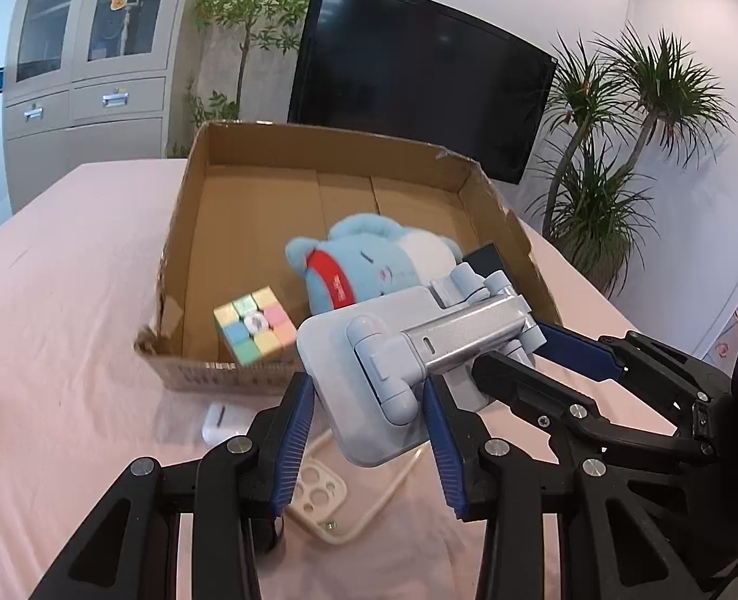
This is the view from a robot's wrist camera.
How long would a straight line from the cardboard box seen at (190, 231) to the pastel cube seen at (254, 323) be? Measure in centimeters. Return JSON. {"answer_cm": 16.0}
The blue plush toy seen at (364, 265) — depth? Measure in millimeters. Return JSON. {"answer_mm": 286}
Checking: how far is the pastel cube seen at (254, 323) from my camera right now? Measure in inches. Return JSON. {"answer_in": 10.3}
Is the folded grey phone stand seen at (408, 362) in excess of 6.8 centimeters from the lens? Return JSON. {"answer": true}
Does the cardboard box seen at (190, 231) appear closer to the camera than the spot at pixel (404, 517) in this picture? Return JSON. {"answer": false}
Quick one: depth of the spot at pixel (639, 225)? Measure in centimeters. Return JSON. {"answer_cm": 131.6}
